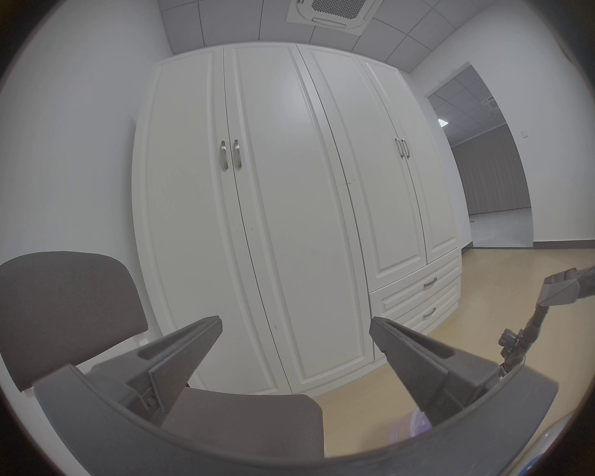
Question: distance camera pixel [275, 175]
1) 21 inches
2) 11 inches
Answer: 1

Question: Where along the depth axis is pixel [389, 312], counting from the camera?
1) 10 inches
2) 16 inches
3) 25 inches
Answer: 3

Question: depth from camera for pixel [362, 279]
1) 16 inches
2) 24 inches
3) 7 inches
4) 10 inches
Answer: 2

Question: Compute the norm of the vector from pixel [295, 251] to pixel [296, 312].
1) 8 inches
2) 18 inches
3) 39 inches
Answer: 1

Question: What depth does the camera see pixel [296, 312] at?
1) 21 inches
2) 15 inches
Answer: 1

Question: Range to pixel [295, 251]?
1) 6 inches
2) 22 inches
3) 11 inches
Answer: 2

